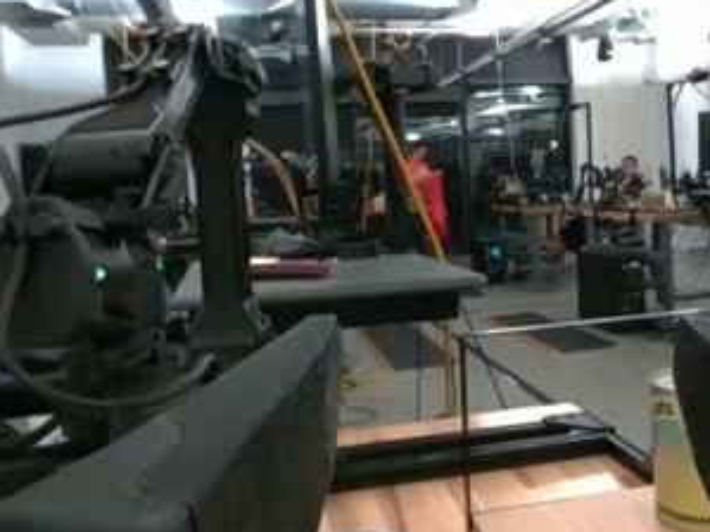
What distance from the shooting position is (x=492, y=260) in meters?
5.408

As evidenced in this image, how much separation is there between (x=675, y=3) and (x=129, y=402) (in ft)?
17.606

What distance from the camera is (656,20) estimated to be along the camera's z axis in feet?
16.264

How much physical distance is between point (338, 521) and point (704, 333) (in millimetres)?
641

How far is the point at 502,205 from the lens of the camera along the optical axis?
5.331 m

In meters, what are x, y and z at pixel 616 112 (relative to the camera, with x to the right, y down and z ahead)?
(1.798, -1.050, 5.068)

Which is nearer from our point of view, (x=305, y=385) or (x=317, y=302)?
(x=305, y=385)

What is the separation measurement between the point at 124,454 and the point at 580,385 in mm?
3473

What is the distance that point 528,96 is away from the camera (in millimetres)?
5217

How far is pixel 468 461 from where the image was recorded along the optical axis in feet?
2.297

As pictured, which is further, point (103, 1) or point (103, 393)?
point (103, 1)

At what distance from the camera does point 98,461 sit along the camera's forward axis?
6.9 cm

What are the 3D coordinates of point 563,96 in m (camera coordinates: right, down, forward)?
(1.456, -1.178, 5.160)

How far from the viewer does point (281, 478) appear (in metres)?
0.081

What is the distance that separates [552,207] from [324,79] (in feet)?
13.519

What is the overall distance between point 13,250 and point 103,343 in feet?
0.263

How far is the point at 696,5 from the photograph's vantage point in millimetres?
4895

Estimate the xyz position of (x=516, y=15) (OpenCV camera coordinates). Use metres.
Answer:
(1.115, -1.724, 5.108)

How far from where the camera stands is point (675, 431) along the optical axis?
1.682ft

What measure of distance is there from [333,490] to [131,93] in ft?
1.364

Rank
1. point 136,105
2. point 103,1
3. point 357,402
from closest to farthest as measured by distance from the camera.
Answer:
point 136,105 < point 357,402 < point 103,1

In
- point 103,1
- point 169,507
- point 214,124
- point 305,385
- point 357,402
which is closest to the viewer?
point 169,507
